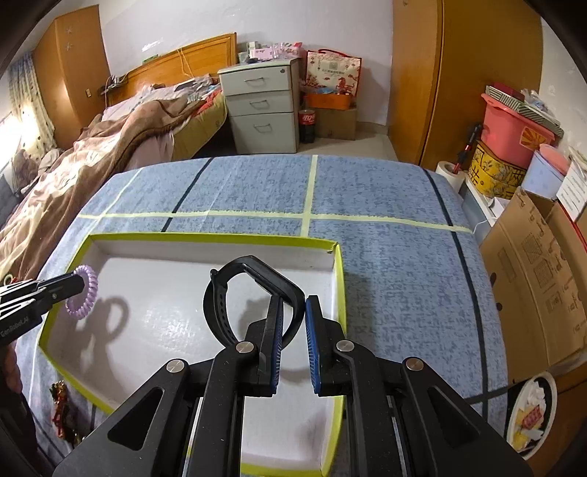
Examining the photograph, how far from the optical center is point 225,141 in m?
1.29

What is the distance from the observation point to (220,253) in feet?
0.58

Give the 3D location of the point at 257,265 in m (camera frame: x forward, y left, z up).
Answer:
(0.136, 0.021, -0.011)

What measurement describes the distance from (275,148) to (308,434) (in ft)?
4.52

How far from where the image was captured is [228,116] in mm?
1119

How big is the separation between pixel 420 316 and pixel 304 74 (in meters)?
1.50

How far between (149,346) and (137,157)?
703 mm

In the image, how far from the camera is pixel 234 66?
0.91 metres

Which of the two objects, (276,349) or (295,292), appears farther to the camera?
(295,292)

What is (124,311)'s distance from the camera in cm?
15.8

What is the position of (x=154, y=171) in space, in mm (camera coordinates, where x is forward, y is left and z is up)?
(314, 231, 127)

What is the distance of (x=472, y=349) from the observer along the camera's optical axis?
11.7 cm

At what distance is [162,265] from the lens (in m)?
0.19

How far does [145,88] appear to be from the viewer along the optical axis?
120.0 centimetres

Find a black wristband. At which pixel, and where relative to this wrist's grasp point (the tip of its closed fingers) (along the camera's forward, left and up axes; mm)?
(235, 294), offset (37, 44, 0)

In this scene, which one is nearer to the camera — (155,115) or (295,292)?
(295,292)

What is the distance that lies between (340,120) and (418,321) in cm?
144.6
